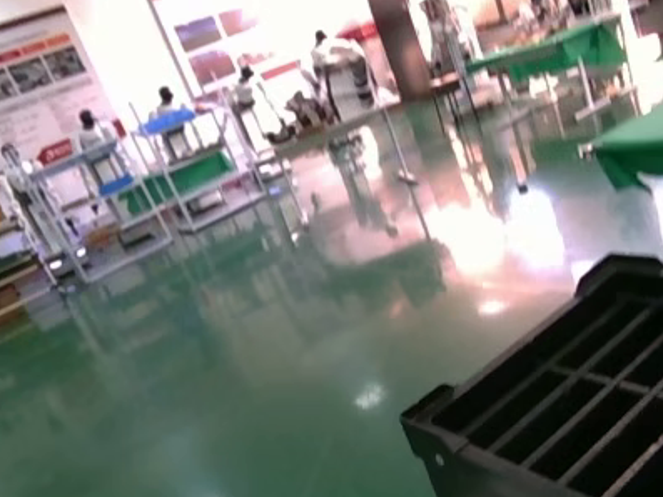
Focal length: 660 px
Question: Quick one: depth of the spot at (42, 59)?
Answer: 22.2 ft.

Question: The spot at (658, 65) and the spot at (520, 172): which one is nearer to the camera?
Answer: The spot at (520, 172).

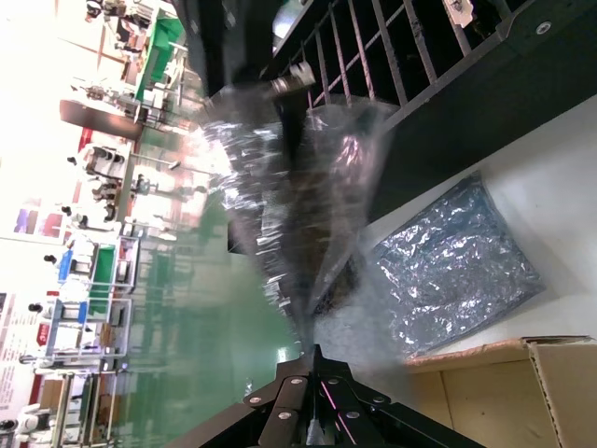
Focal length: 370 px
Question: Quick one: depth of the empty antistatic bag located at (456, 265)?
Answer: 1.4 ft.

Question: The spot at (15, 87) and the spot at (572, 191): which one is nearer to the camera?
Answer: The spot at (572, 191).

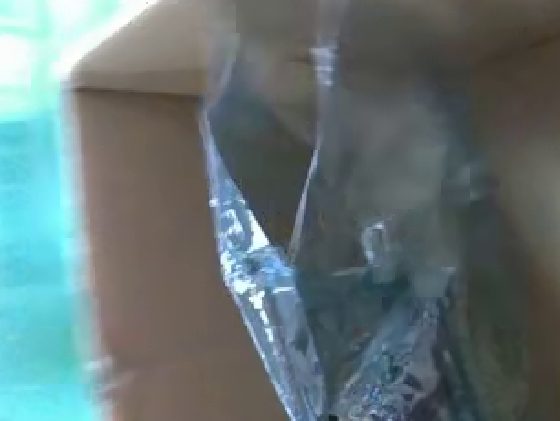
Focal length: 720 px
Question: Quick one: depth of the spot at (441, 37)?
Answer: 0.8 ft.

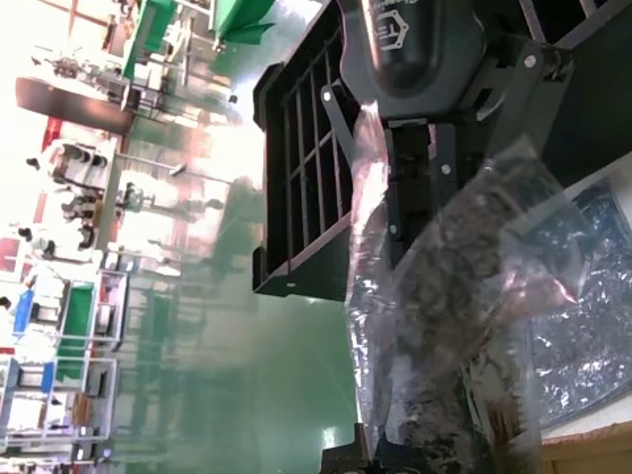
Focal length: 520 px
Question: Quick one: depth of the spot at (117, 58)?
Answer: 20.7 ft.

